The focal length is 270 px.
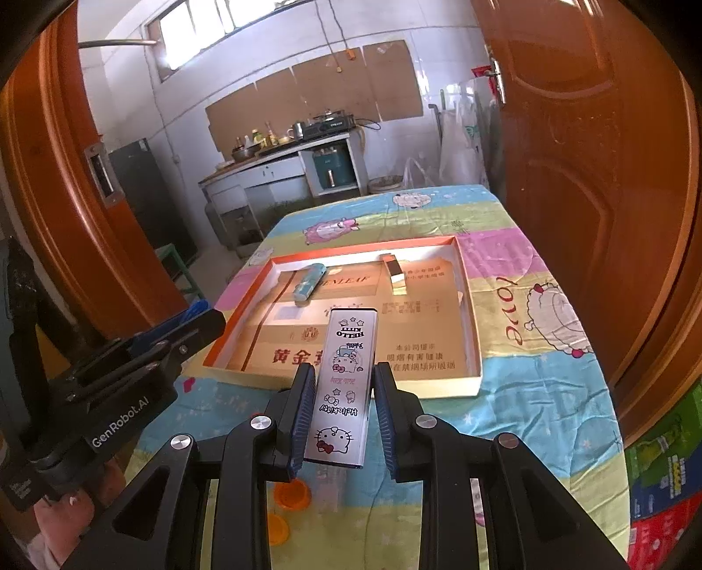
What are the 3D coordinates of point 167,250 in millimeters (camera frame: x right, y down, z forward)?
(-1074, -302, 1353)

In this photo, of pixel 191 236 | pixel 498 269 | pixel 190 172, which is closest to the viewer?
pixel 498 269

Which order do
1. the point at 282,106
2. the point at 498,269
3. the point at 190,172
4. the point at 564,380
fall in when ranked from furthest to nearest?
the point at 190,172 > the point at 282,106 > the point at 498,269 > the point at 564,380

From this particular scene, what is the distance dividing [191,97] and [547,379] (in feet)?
9.591

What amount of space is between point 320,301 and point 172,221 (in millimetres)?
2721

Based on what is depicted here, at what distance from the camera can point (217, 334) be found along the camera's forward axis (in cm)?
15.4

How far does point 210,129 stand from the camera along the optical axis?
187.6 cm

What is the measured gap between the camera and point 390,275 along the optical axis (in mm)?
338

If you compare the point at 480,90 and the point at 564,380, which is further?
the point at 480,90

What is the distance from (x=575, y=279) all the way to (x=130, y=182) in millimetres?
2987

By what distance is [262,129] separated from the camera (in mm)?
1859

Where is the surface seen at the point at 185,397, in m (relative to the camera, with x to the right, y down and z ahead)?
(-0.208, 0.125, 0.291)

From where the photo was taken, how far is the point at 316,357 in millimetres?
292

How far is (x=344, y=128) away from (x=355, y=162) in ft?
0.778

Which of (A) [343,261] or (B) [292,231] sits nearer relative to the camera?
(A) [343,261]

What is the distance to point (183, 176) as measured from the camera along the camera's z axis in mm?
2213

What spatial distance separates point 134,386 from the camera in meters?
0.078

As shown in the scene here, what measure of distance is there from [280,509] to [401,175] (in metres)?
2.146

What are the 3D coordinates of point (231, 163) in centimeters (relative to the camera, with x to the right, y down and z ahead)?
(-86.8, -103.7, 173.0)

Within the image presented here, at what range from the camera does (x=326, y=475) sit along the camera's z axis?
19.0cm

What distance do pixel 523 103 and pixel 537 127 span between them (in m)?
0.108

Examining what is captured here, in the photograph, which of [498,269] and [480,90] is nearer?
[498,269]

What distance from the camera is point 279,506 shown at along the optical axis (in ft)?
0.573
